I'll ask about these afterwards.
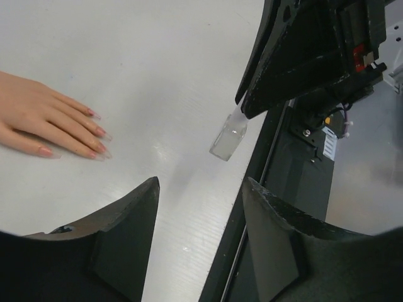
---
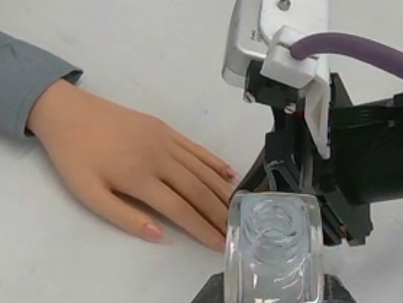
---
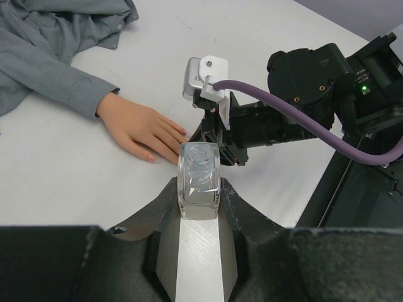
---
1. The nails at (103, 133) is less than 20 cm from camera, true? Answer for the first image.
No.
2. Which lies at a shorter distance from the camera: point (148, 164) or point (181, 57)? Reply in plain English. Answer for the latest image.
Comparing point (148, 164) and point (181, 57), the smaller distance from the camera belongs to point (148, 164).
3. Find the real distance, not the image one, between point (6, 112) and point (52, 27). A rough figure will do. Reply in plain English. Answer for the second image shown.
Point (52, 27) lies at a distance from point (6, 112) of about 13 cm.
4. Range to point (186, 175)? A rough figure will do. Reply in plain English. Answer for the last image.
Point (186, 175) appears at a camera distance of 12 cm.
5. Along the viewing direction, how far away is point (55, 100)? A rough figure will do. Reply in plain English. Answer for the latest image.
From the lens, point (55, 100) is about 42 cm away.
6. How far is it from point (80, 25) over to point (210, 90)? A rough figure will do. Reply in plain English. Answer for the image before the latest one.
The distance of point (80, 25) from point (210, 90) is about 13 cm.
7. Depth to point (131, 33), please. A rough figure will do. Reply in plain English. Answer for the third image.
Point (131, 33) lies at roughly 54 cm from the camera.
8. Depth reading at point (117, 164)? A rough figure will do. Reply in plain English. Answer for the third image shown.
Point (117, 164) is at a depth of 41 cm.
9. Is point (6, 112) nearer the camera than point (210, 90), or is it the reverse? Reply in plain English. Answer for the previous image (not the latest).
In the comparison between point (6, 112) and point (210, 90), the closer to the camera is point (6, 112).
